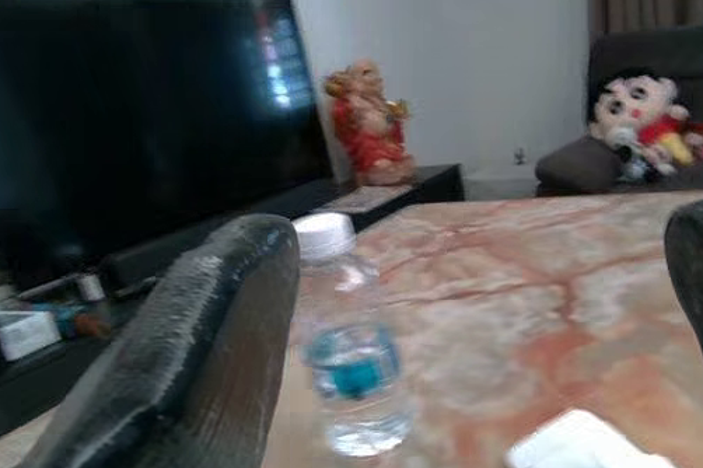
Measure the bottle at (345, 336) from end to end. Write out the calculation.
Physical size ≈ 13.5 cm
Opposite edges: (314, 214), (375, 453)
Size in the image = √((375 − 314)² + (453 − 214)²) = 247 px
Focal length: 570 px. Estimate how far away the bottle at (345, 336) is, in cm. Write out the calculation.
Depth = focal length × physical size ÷ size in the image = 570 × 13.5 ÷ 247 = 31.2 cm
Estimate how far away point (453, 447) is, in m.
0.31
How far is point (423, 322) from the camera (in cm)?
47.2
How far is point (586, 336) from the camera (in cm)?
39.9
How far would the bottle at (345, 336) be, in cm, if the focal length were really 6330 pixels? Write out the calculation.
Depth = focal length × physical size ÷ size in the image = 6330 × 13.5 ÷ 247 = 346.0 cm
